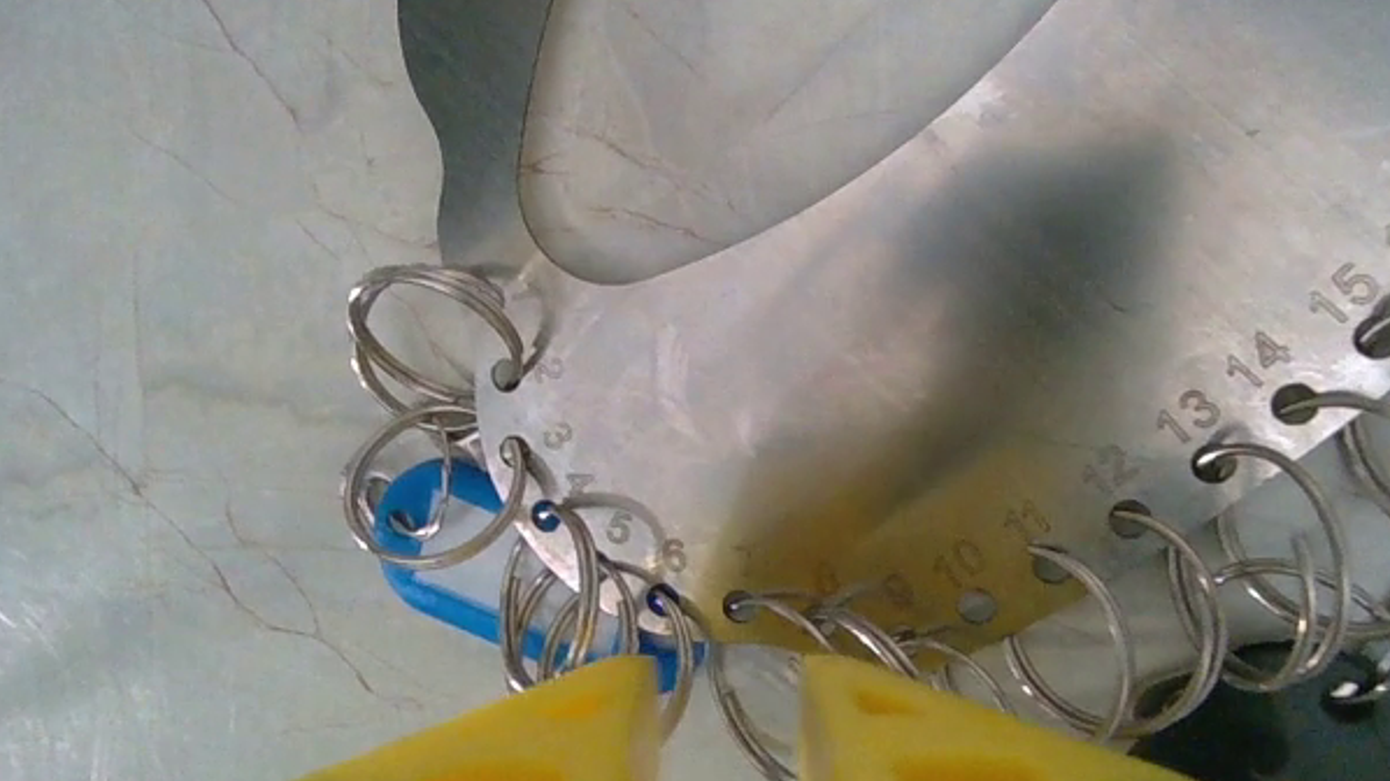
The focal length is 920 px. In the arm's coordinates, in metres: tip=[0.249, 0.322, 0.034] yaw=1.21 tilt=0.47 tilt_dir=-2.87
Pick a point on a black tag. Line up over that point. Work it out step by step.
Black tag: at (1319, 772)
Where the gripper would land: (769, 636)
Gap right in the picture ≈ 0.058 m
Gap up in the picture ≈ -0.007 m
Picture right, in the arm's axes = (cos(yaw), sin(yaw)) = (cos(1.21), sin(1.21)) = (0.353, 0.936)
Picture up, in the arm's axes = (-sin(yaw), cos(yaw)) = (-0.936, 0.353)
Move = gap right * picture right + gap up * picture up = 0.058 * (0.353, 0.936) + (-0.007) * (-0.936, 0.353) = (0.027, 0.052) m
Target = tip + move = (0.249, 0.322) + (0.027, 0.052) = (0.276, 0.374) m
Length of the move = sqrt(0.027^2 + 0.052^2) = 0.059 m
Lined up before the move (within 0.02 m)? 0.059 >= 0.02, so no
